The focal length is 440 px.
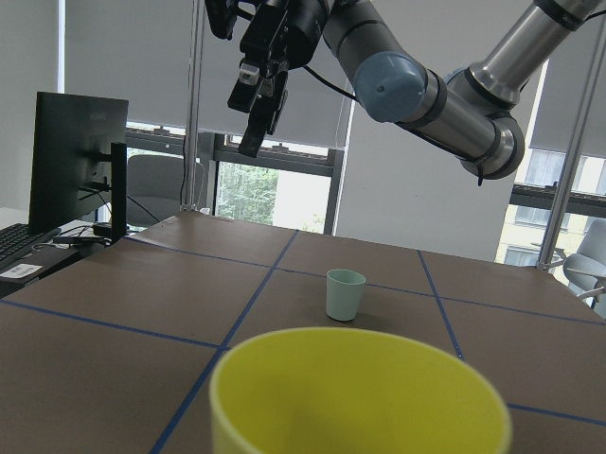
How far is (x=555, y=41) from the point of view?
0.684 m

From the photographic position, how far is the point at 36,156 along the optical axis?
36.26 inches

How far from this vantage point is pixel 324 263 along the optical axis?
45.79 inches

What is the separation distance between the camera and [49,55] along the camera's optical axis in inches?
95.58

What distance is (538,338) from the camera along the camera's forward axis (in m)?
0.896

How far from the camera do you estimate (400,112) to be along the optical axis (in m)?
0.569

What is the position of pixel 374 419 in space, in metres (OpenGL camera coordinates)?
(0.023, -0.061, -0.141)

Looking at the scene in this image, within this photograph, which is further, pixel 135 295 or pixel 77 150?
pixel 77 150

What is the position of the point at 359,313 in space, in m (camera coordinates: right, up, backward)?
(0.114, -0.172, -0.891)

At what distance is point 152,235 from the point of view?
1180 millimetres

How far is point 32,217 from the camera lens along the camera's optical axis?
950 millimetres

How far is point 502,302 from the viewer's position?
1.069 metres

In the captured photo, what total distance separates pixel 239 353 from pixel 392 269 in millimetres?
1095

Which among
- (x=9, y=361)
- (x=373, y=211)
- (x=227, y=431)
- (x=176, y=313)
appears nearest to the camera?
(x=227, y=431)

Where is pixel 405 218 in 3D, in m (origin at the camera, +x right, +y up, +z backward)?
(0.618, 0.060, -2.646)

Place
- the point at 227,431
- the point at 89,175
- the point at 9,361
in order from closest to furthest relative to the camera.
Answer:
1. the point at 227,431
2. the point at 9,361
3. the point at 89,175

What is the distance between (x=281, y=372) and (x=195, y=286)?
80.3 centimetres

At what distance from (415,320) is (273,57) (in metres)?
0.636

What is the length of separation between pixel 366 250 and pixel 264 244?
1.039 feet

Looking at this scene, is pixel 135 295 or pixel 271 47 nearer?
pixel 271 47

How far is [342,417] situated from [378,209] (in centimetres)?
255.2

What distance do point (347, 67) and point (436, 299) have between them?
628 mm

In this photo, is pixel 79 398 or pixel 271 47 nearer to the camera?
pixel 271 47
